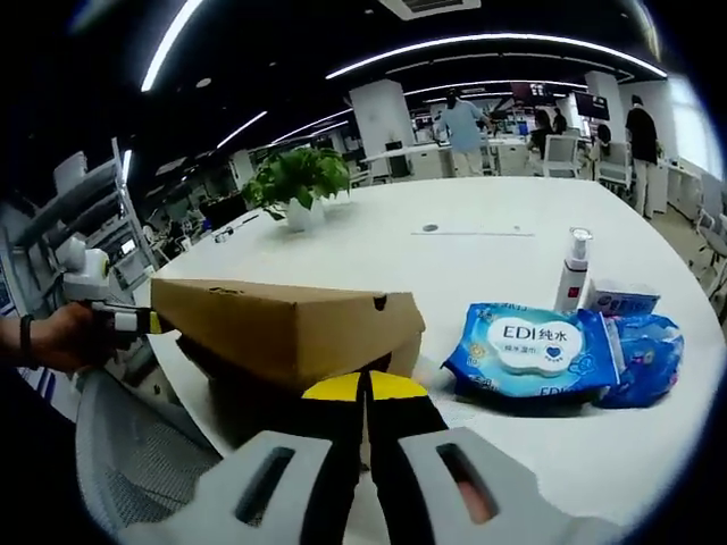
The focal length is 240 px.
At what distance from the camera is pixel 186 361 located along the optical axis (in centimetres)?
34.6

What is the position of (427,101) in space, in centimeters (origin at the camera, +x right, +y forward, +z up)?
(160.4, 487.3, 425.0)

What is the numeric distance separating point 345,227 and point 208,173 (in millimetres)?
6192

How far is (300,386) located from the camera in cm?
8.8

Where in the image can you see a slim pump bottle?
(574, 270)

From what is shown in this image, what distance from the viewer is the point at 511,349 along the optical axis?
19.5 cm

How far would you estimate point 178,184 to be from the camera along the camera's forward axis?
4.35 m

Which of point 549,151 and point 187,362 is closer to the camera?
point 187,362

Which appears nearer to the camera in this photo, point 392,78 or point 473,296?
point 473,296

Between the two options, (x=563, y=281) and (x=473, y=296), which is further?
(x=473, y=296)

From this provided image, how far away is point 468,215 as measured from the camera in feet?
1.93

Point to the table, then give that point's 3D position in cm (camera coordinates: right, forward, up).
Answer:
[478,261], at (20.5, 39.7, 1.2)

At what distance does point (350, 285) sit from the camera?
0.44m

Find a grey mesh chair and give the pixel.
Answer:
(136,453)

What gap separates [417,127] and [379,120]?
0.95m

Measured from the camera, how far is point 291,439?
5.6 centimetres

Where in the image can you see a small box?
(619, 298)

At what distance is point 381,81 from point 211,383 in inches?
238.40

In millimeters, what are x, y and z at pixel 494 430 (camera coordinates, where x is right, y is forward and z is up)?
(120, 159, -150)

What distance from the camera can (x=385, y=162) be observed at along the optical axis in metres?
4.12

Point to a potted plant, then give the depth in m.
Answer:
(298,182), 0.695 m

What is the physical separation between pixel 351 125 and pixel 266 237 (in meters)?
5.64
